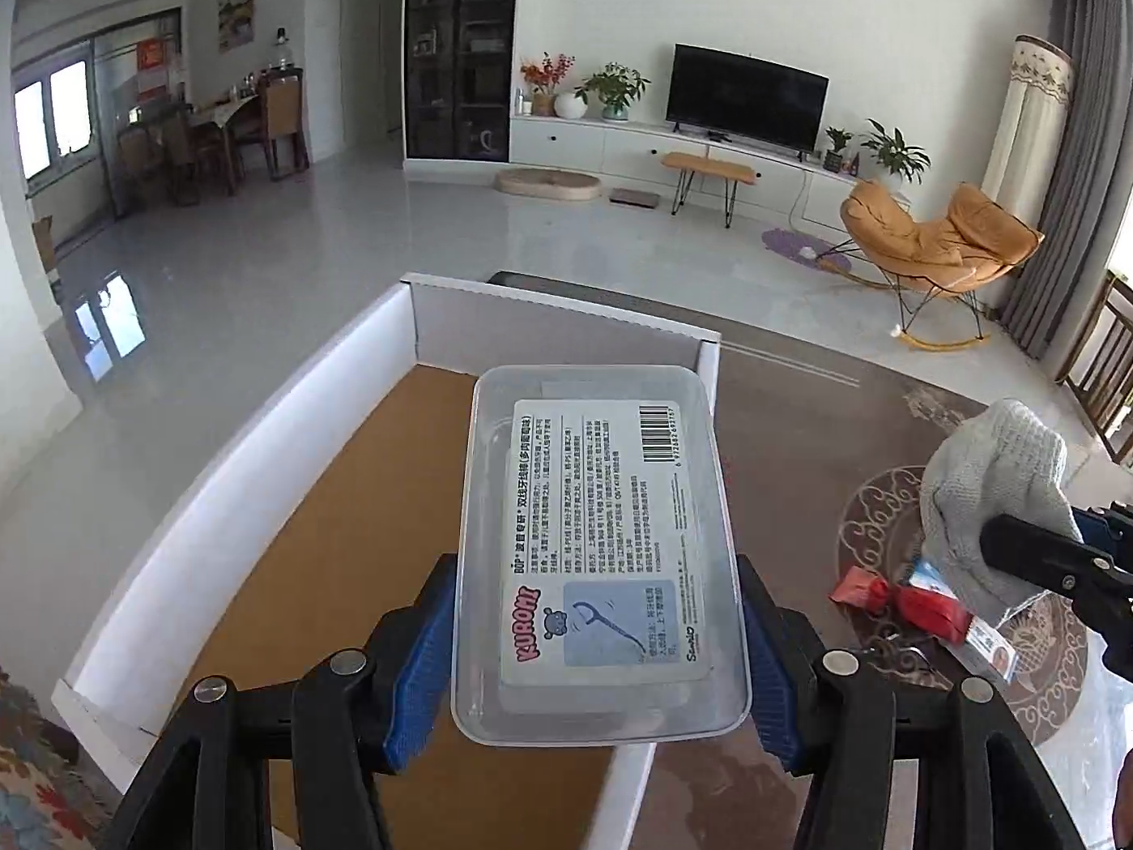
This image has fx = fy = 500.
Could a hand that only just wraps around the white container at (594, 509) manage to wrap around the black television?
no
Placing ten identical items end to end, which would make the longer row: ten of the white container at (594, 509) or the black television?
the black television
